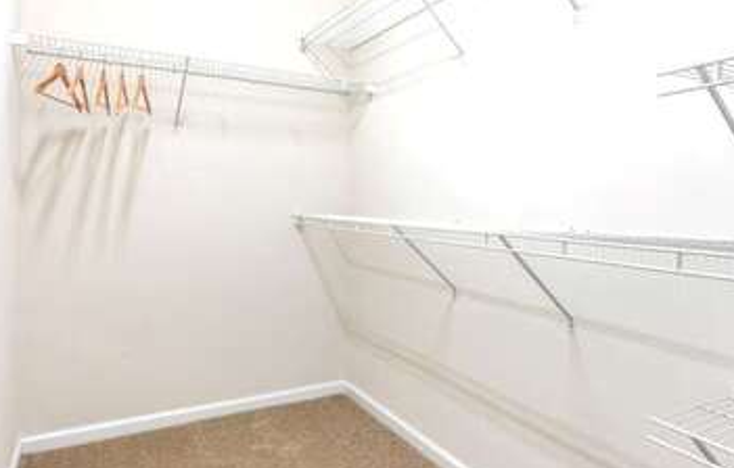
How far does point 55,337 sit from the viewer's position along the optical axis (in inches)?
103

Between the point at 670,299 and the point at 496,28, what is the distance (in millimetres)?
1086

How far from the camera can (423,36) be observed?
7.73 ft

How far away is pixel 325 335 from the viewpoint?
3.13m

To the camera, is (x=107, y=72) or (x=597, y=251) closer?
(x=597, y=251)

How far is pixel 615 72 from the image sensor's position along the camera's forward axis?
1460 millimetres

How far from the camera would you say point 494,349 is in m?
2.00

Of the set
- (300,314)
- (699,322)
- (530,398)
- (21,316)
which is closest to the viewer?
(699,322)

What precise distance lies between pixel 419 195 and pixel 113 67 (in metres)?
1.44

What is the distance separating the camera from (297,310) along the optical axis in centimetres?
304

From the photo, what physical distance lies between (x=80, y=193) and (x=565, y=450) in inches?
86.1

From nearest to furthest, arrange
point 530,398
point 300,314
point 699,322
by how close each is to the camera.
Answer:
point 699,322
point 530,398
point 300,314

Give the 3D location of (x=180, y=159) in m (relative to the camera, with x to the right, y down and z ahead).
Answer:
(-0.84, -0.35, 2.75)

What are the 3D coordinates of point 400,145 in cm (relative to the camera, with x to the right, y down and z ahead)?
(16, -40, 257)

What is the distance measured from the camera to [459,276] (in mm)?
2169

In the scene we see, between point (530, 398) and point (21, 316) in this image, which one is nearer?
point (530, 398)

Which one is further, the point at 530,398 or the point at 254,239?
the point at 254,239

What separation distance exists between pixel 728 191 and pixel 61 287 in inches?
99.8

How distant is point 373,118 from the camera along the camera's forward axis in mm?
2799

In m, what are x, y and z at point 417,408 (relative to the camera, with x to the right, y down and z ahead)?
(0.23, 0.76, 2.51)

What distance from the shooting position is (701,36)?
1.23m

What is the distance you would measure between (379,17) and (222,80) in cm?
79

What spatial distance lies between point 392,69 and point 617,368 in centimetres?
168
